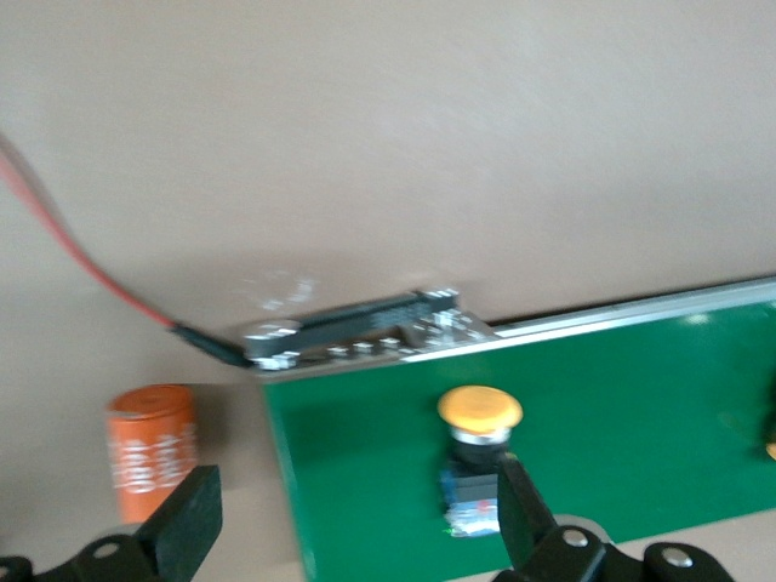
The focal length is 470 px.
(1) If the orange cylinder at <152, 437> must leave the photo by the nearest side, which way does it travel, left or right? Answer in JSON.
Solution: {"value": "left"}
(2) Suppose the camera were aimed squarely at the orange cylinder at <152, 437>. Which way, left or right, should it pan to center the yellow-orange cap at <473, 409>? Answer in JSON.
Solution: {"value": "right"}
